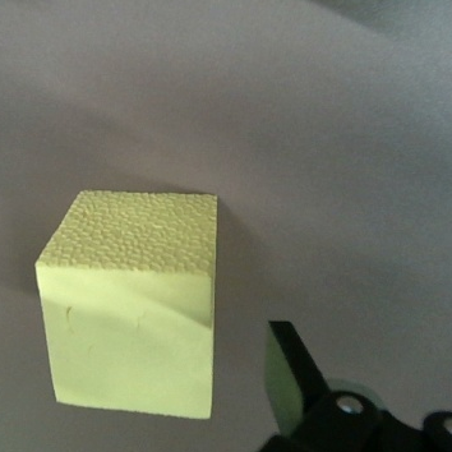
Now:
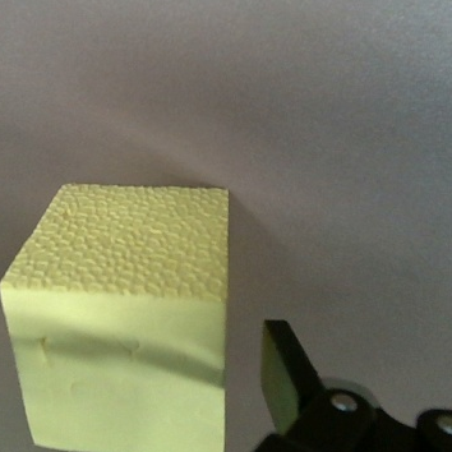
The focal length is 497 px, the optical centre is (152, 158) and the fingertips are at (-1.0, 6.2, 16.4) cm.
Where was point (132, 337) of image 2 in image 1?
[138, 306]
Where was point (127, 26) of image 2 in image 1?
[136, 63]
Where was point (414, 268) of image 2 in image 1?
[372, 263]
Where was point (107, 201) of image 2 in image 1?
[118, 203]
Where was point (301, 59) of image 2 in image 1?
[275, 90]
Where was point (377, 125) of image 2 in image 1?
[337, 144]
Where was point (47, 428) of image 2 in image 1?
[68, 386]
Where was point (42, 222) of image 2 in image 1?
[66, 219]
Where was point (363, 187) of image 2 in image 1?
[328, 194]
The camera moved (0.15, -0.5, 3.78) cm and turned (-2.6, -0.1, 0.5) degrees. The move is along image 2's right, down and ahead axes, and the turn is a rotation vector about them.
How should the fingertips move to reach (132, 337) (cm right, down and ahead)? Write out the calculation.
Same point in image 1: (138, 306)
Lens distortion: small
With the camera's turn undone = (138, 306) rotated by (2.6, 0.1, -0.5) degrees = (140, 282)
Parallax in y = 282 - 337 = -55 px
Pixels from centre = 282 - 158 = 124 px
Depth = (focal length * move down - pixels from centre * move ahead) / parallax = (497 * (-0.5) - 124 * 3.78) / (-55) = (-248.5 - 468.72) / (-55) = -717.22 / (-55) = 13.0 cm
Right of the camera = (x - centre x) * depth / focal length = (132 - 152) * 13.0 / 497 = -0.5 cm
Down from the camera = (y - centre y) * depth / focal length = (337 - 158) * 13.0 / 497 = 4.7 cm
From the fingertips = (right, down, depth) - fingertips = (-0.5, 4.7, 13.0) - (-1.0, 6.2, 16.4) = (0.5, -1.5, -3.4) cm
Would the fingertips close on that exact spot? maybe
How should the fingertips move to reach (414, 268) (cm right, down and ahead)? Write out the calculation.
Same point in image 1: (372, 263)
Lens distortion: small
With the camera's turn undone = (372, 263) rotated by (2.6, 0.1, -0.5) degrees = (372, 238)
Parallax in x = 372 - 414 = -42 px
Pixels from centre = 372 - 152 = 220 px
Depth = (focal length * move right - pixels from centre * move ahead) / parallax = (497 * 0.15 - 220 * 3.78) / (-42) = (74.55 - 831.6) / (-42) = -757.05 / (-42) = 18.0 cm
Right of the camera = (x - centre x) * depth / focal length = (414 - 152) * 18.0 / 497 = 9.5 cm
Down from the camera = (y - centre y) * depth / focal length = (268 - 158) * 18.0 / 497 = 4.0 cm
From the fingertips = (right, down, depth) - fingertips = (9.5, 4.0, 18.0) - (-1.0, 6.2, 16.4) = (10.5, -2.2, 1.6) cm
Would the fingertips close on that exact spot? no
